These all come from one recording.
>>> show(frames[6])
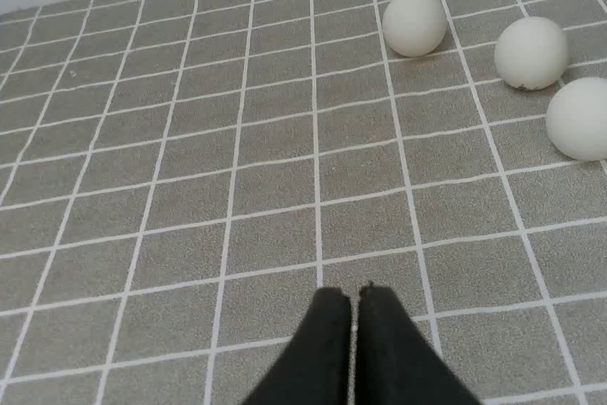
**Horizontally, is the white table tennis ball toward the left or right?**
Right.

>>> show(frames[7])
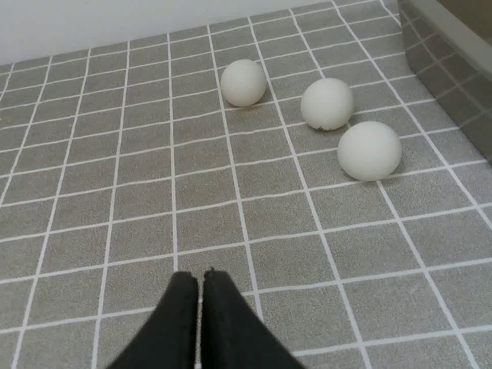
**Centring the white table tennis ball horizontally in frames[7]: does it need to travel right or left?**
Left.

